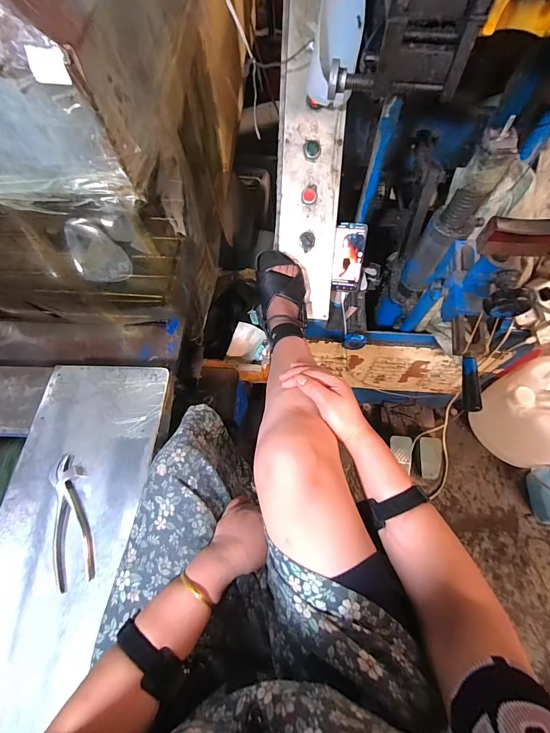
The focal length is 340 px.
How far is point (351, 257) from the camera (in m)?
0.810
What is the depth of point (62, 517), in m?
0.516
